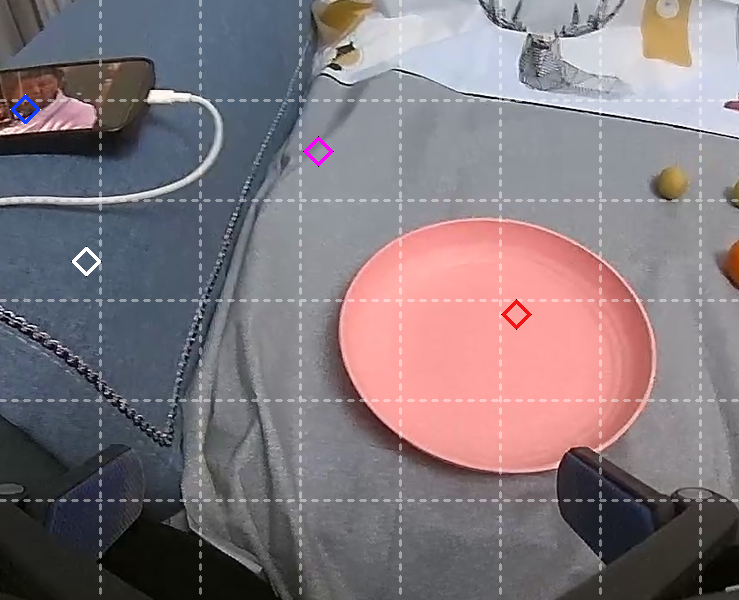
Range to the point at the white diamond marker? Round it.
Somewhere near 28 cm.
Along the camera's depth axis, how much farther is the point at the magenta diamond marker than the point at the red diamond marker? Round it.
That's about 10 cm.
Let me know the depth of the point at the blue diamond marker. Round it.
Estimated at 31 cm.
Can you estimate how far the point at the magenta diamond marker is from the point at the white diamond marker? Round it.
Around 28 cm.
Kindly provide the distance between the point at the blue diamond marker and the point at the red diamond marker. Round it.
About 33 cm.
